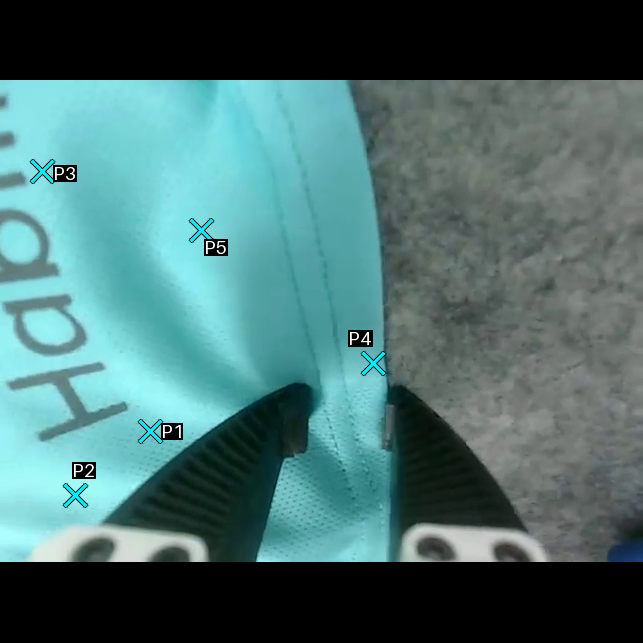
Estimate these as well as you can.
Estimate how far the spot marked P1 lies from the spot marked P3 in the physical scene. Around 74 mm.
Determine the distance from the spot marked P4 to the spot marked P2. About 98 mm.
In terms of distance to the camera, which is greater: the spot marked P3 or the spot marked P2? Probably the spot marked P2.
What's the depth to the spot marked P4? Maybe 123 mm.
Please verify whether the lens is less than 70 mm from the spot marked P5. no
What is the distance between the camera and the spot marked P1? Estimated at 133 mm.
